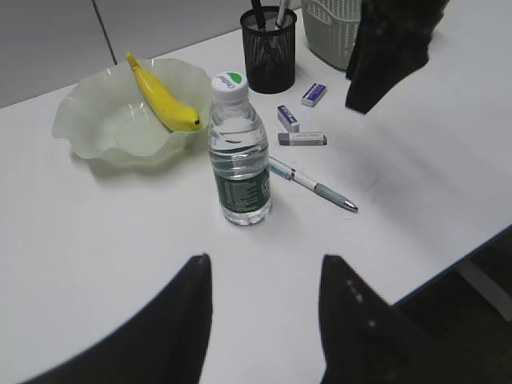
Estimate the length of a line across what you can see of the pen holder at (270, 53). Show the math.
Actual size ≈ 7.4 cm
Opposite edges: (243, 46), (294, 48)
Size in the image = √((294 − 243)² + (48 − 46)²) = 51 px
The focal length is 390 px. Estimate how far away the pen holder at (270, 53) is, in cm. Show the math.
Depth = focal length × actual size ÷ size in the image = 390 × 7.4 ÷ 51 = 56.6 cm
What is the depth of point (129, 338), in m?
0.07
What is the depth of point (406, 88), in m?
0.59
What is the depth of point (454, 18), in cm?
72.1
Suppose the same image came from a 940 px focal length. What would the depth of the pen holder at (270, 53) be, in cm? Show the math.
Depth = focal length × actual size ÷ size in the image = 940 × 7.4 ÷ 51 = 136.4 cm
